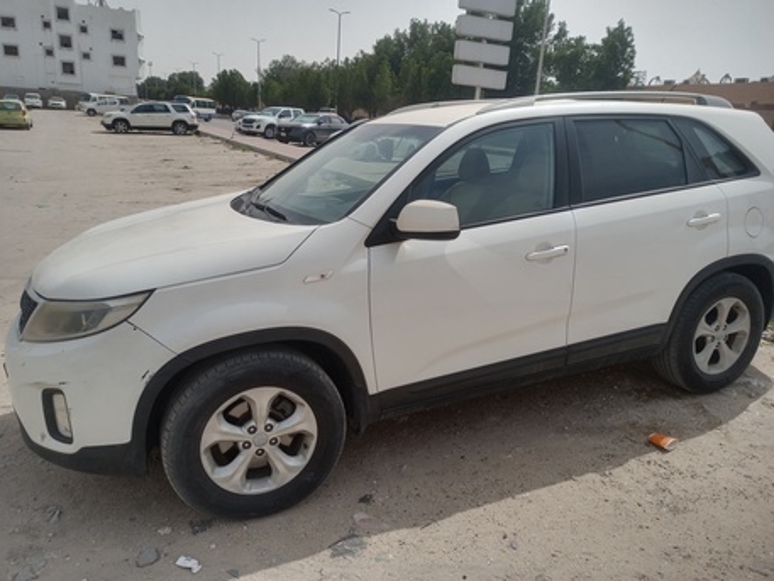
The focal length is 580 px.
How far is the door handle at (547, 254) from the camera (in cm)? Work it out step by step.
Endpoints: (525, 259), (569, 248)
True size ≈ 20.0 cm
Apparent size = √((569 − 525)² + (259 − 248)²) = 45 px
Distance from the camera = focal length × true size ÷ apparent size = 580 × 20.0 ÷ 45 = 257.8 cm
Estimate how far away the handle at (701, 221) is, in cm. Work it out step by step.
Endpoints: (686, 225), (721, 217)
True size ≈ 18.4 cm
Apparent size = √((721 − 686)² + (225 − 217)²) = 36 px
Distance from the camera = focal length × true size ÷ apparent size = 580 × 18.4 ÷ 36 = 296.4 cm
